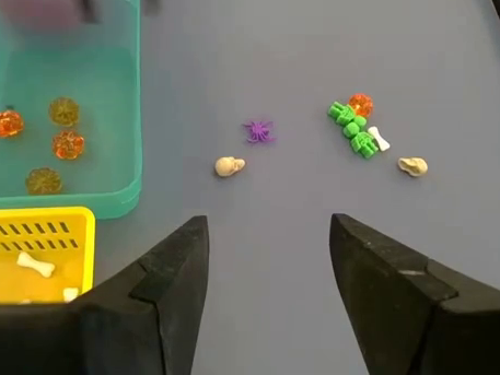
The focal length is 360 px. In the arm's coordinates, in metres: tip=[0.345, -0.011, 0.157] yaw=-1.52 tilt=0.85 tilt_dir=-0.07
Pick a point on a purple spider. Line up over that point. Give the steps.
Purple spider: pixel (259, 130)
Spot straight below the gripper: (216, 309)
Gap right in the picture: about 0.032 m
Gap up in the picture: about 0.147 m
Picture right, in the arm's axes = (cos(yaw), sin(yaw)) = (cos(-1.52), sin(-1.52)) = (0.051, -0.999)
Picture up, in the arm's axes = (-sin(yaw), cos(yaw)) = (0.999, 0.051)
Move = gap right * picture right + gap up * picture up = 0.032 * (0.051, -0.999) + 0.147 * (0.999, 0.051) = (0.148, -0.024) m
New position = tip + move = (0.345, -0.011) + (0.148, -0.024) = (0.493, -0.035) m
Distance to move = sqrt(0.148^2 + (-0.024)^2) = 0.150 m
Lined up before moving (within 0.02 m)? 0.150 >= 0.02, so no
